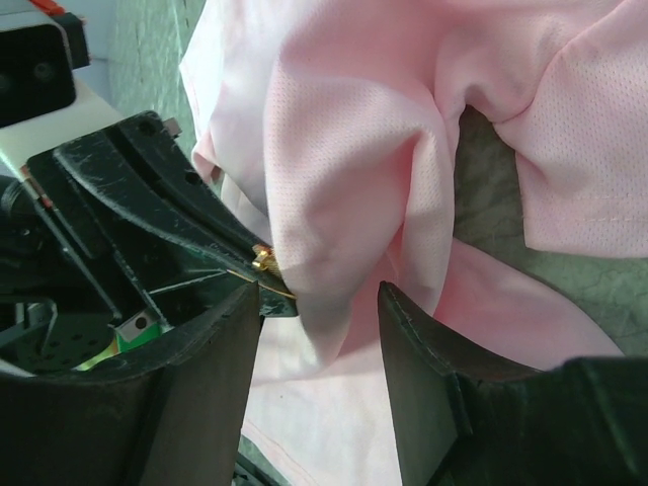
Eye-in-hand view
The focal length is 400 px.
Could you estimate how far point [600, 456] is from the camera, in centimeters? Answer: 3.1
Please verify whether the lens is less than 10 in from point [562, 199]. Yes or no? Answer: yes
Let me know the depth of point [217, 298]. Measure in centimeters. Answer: 18.9
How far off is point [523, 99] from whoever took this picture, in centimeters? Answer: 13.7
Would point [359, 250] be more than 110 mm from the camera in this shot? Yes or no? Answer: yes
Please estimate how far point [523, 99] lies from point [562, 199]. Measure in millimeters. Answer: 37
